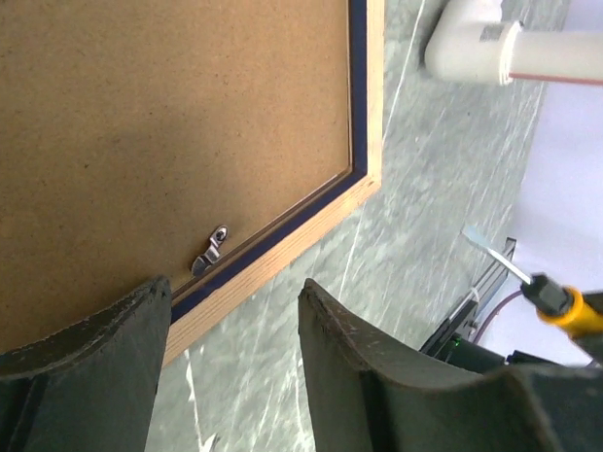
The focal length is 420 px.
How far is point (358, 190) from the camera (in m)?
0.226
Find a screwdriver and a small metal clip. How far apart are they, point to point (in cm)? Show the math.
Screwdriver: at (563, 310), depth ≈ 18.0 cm
Small metal clip: at (205, 260), depth ≈ 16.6 cm
Gap across the image ≈ 15.5 cm
Depth gap = 18.0 − 16.6 = 1.4 cm
Straight-line distance = √(gap across the image² + depth gap²) = √(15.5² + 1.4²) = 15.6 cm
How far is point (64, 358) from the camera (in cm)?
7.7
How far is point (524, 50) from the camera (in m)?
0.222
